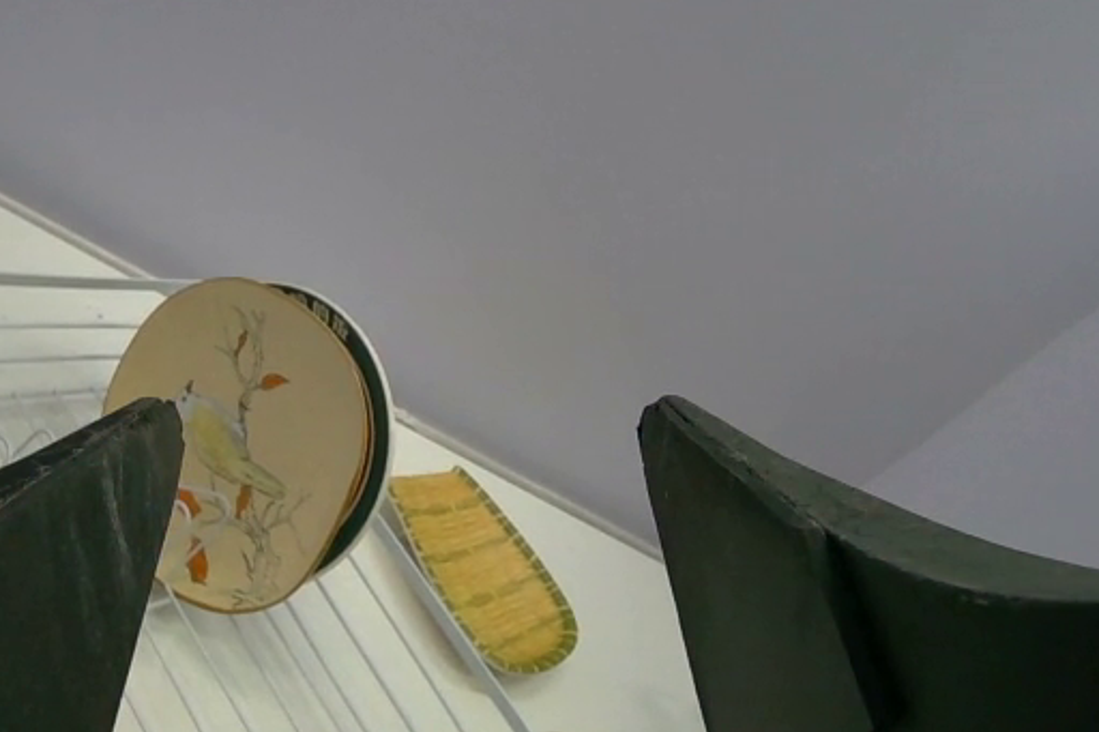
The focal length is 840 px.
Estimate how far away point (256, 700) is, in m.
0.523
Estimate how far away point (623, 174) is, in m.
0.788
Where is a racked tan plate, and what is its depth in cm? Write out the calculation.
Location: (262, 385)
Opposite edges: (197, 284), (296, 588)
Size in pixels = sqrt((296 - 197)^2 + (588 - 284)^2) = 320 px
Real size: about 19.7 cm
Depth = focal length * real size / size in pixels = 840 * 19.7 / 320 = 51.7 cm
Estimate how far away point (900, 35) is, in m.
0.736
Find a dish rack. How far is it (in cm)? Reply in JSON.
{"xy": [335, 707], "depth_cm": 56.0}
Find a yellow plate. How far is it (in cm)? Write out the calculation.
Location: (484, 567)
Opposite edges: (418, 475), (550, 666)
Size in pixels = sqrt((550 - 418)^2 + (666 - 475)^2) = 232 px
Real size: about 20.2 cm
Depth = focal length * real size / size in pixels = 840 * 20.2 / 232 = 73.1 cm
